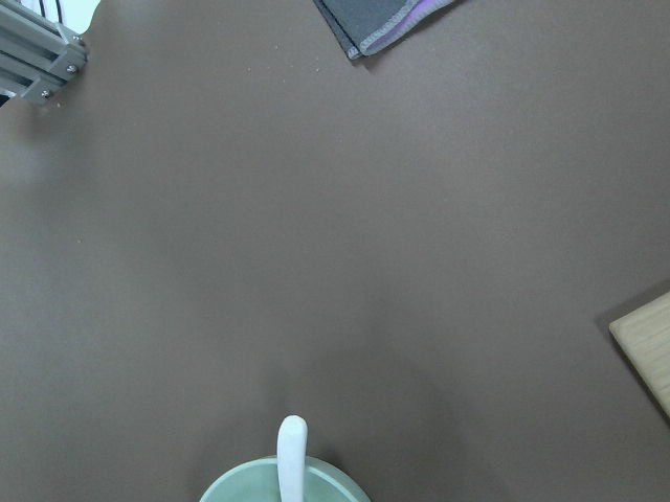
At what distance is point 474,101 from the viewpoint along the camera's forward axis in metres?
0.325

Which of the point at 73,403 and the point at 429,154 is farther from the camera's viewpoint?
the point at 73,403

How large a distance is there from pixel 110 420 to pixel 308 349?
7.34 inches

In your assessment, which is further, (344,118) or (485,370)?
(344,118)

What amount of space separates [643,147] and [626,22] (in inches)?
3.16

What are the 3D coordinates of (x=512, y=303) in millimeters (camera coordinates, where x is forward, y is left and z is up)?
(311, -113, -35)

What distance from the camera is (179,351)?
1.259 feet

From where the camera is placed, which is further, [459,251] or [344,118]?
[344,118]

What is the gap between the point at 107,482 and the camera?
1.304 feet

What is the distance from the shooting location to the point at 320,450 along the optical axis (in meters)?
0.345

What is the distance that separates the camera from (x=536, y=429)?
30.3cm

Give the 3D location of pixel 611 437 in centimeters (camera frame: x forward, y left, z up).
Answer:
(28.9, -16.5, -11.3)

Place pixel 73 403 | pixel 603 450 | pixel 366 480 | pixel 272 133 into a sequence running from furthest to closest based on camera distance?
1. pixel 73 403
2. pixel 272 133
3. pixel 366 480
4. pixel 603 450

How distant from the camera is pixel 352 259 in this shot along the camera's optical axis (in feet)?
1.132

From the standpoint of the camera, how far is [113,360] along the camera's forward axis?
0.402 meters

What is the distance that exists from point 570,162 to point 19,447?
0.502 metres

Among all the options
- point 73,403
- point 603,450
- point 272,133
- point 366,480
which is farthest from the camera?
point 73,403

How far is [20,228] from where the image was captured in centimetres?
44.0

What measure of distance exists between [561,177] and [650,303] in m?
0.091

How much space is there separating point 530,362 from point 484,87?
182mm

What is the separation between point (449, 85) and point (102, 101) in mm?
294

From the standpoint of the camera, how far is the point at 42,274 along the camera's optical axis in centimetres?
43.0

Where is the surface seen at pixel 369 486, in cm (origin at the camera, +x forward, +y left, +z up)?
(33.3, -2.2, -16.3)
